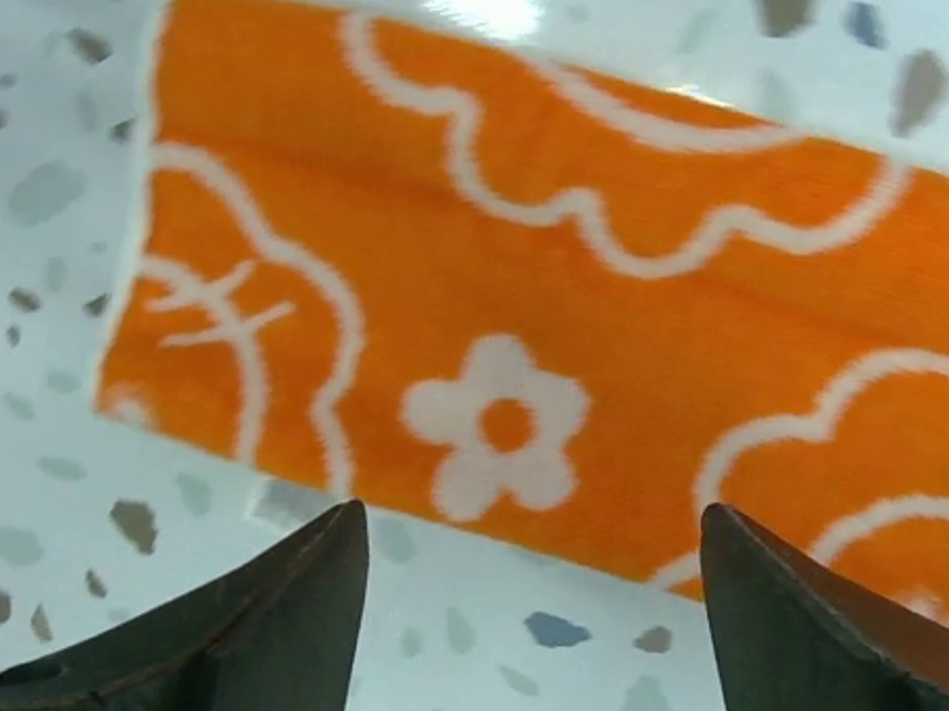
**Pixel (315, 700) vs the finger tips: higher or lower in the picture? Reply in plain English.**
In the picture, pixel (315, 700) appears lower than the finger tips.

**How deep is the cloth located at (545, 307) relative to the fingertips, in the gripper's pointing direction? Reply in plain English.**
In the gripper's forward direction, the gap from the tips to the cloth located at (545, 307) measures 7.8 cm.

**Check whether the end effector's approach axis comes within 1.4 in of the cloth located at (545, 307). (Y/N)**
Y.

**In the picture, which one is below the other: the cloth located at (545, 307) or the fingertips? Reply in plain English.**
In the picture, the fingertips are below the cloth located at (545, 307).

